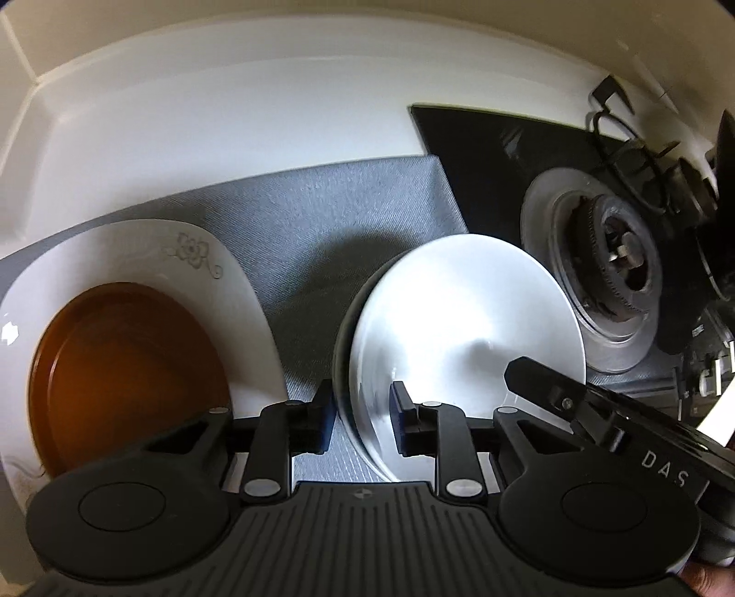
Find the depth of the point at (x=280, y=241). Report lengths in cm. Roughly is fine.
21 centimetres
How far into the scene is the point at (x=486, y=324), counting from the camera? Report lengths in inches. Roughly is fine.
7 inches
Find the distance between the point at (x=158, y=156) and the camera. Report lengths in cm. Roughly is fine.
21 centimetres
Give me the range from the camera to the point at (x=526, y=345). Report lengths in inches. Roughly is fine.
7 inches
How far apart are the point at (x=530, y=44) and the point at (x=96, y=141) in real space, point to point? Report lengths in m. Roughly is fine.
0.46 metres
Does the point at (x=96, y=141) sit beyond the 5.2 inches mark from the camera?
Yes
